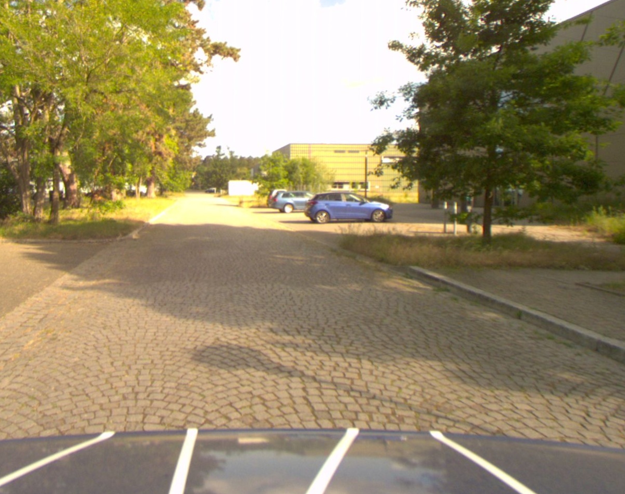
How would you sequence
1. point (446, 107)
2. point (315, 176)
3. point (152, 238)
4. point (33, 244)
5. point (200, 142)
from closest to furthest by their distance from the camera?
point (446, 107), point (33, 244), point (152, 238), point (200, 142), point (315, 176)

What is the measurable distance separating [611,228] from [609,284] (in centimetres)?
870

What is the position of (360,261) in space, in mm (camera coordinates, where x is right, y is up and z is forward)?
(993, -321, 12267)

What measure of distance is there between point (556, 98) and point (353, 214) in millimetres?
12317

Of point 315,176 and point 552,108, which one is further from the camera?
point 315,176

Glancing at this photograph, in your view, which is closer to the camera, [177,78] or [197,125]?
[177,78]

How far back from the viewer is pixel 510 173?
12.3 m

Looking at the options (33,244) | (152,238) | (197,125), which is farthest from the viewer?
(197,125)

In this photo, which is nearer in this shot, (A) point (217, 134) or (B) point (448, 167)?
(B) point (448, 167)

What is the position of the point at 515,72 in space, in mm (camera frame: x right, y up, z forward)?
(4097, 3751, 11109)

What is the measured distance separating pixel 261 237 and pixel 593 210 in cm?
1386

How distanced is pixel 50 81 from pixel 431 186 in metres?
9.68

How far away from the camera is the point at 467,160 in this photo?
11.2m

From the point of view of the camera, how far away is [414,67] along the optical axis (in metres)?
12.8

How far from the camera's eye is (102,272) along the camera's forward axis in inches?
356

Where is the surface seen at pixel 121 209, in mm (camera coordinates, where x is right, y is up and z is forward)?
(-10169, 1917, 23609)

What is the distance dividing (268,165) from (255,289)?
115 feet

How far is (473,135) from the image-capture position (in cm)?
1053

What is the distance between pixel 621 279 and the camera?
10.1 m

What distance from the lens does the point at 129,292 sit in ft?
23.7

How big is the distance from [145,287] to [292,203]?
24598mm

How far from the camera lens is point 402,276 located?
32.7ft

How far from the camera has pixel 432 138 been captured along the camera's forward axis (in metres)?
11.4
